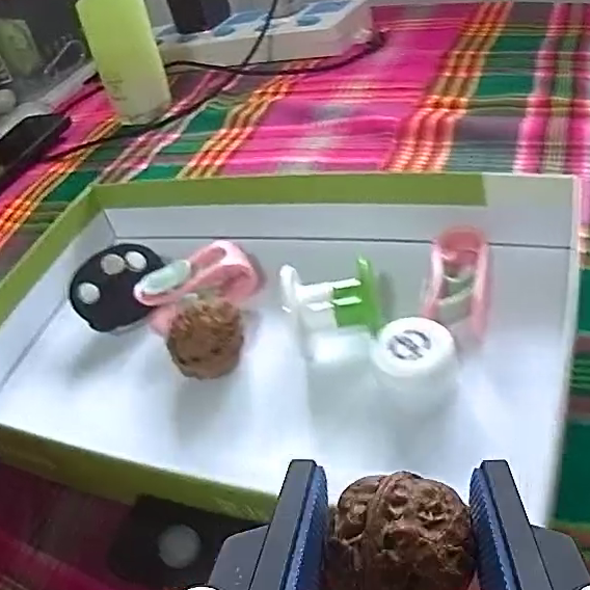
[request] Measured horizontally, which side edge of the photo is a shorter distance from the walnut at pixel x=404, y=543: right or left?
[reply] right
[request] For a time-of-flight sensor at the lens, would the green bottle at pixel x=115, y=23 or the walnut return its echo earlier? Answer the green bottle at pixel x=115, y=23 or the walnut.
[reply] the walnut
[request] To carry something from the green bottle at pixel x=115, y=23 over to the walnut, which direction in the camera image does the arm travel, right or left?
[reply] right
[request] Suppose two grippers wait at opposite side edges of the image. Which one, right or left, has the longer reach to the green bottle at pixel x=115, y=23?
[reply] right
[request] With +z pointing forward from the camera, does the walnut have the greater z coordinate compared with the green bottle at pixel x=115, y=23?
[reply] no
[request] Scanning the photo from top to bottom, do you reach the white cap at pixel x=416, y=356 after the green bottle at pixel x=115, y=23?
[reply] yes
